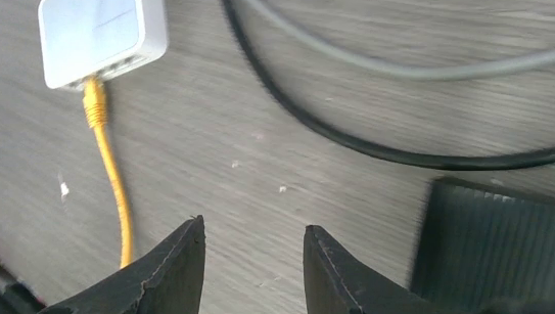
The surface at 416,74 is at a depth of 20.7 cm.
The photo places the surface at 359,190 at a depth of 22.1 cm.
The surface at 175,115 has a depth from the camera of 28.3 cm.
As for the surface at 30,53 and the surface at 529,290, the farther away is the surface at 30,53.
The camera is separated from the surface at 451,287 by 17.4 cm.
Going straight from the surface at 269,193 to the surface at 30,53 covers 26.0 cm.
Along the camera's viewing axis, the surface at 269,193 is 24.6 cm out.
